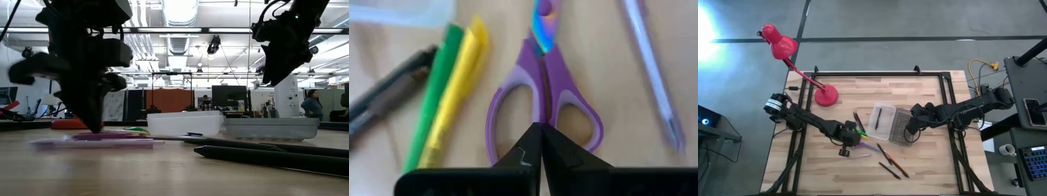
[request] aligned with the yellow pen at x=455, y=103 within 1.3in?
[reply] no
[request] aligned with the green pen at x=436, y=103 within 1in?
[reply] no
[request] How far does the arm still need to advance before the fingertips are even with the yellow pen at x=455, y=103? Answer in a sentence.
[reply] That'd be 0.5in.
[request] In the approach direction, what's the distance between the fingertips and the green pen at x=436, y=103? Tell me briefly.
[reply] Estimated 0.5in.
